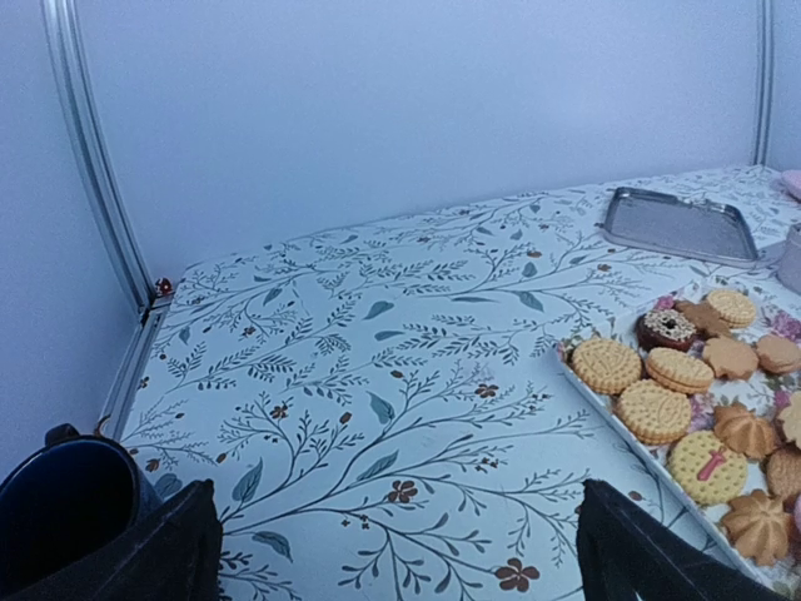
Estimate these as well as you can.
Which side of the fingers is the flowered tray seen at x=626, y=435 on, and how far over? Use millimeters. Return JSON. Use signs: + is right.
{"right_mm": 127}
tcp to the flowered tray seen at x=626, y=435 along the approach axis, how far
Use millimeters. Return JSON.
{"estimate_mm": 90}
